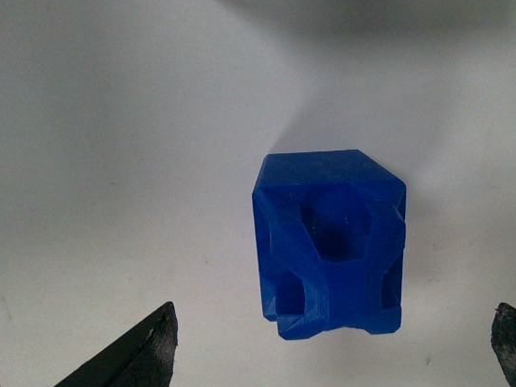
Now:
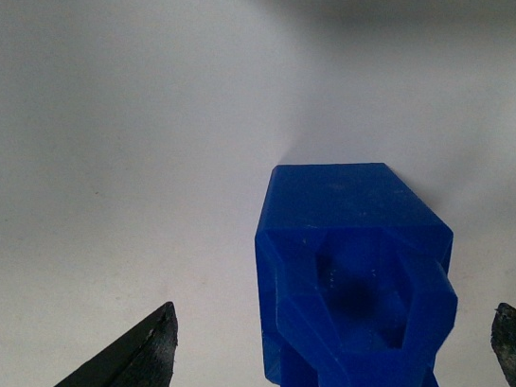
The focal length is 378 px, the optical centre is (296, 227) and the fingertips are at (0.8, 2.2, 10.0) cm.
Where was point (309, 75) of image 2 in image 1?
[292, 77]
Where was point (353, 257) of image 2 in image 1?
[329, 207]
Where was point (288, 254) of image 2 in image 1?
[278, 202]
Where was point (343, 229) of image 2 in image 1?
[320, 187]
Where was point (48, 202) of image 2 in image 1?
[70, 193]
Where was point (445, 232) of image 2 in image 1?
[399, 184]
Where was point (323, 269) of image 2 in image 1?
[306, 217]
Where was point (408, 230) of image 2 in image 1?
[371, 184]
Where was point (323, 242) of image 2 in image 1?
[305, 195]
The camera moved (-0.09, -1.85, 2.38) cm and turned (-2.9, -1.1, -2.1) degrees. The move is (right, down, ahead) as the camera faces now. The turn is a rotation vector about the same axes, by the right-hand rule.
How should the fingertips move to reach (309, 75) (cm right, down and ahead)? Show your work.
Match in image 1: (292, 77)
Lens distortion: small
With the camera's turn undone = (292, 77) rotated by (2.9, 1.1, 2.1) degrees = (305, 54)
Shift in y = 54 - 75 = -21 px
Pixels from centre = 54 - 227 = -173 px
Depth = (focal length × move down - pixels from centre × move ahead) / shift = (378 × (-1.85) - (-173) × 2.38) / (-21) = (-699.3 - (-411.74)) / (-21) = -287.56 / (-21) = 13.7 cm
Right of the camera = (x - centre x) × depth / focal length = (309 - 296) × 13.7 / 378 = 0.5 cm
Down from the camera = (y - centre y) × depth / focal length = (75 - 227) × 13.7 / 378 = -5.5 cm
From the fingertips = (right, down, depth) - fingertips = (0.5, -5.5, 13.7) - (0.8, 2.2, 10.0) = (-0.3, -7.7, 3.7) cm
Between the fingers? no
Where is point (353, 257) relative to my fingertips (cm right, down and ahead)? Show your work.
Match in image 1: (329, 207)
Lens distortion: small
With the camera's turn undone = (329, 207) rotated by (2.9, 1.1, 2.1) degrees = (338, 189)
Shift in y = 189 - 257 = -68 px
Pixels from centre = 189 - 227 = -38 px
Depth = (focal length × move down - pixels from centre × move ahead) / shift = (378 × (-1.85) - (-38) × 2.38) / (-68) = (-699.3 - (-90.44)) / (-68) = -608.86 / (-68) = 9.0 cm
Right of the camera = (x - centre x) × depth / focal length = (353 - 296) × 9.0 / 378 = 1.4 cm
Down from the camera = (y - centre y) × depth / focal length = (257 - 227) × 9.0 / 378 = 0.7 cm
From the fingertips = (right, down, depth) - fingertips = (1.4, 0.7, 9.0) - (0.8, 2.2, 10.0) = (0.6, -1.5, -1.0) cm
Between the fingers? no
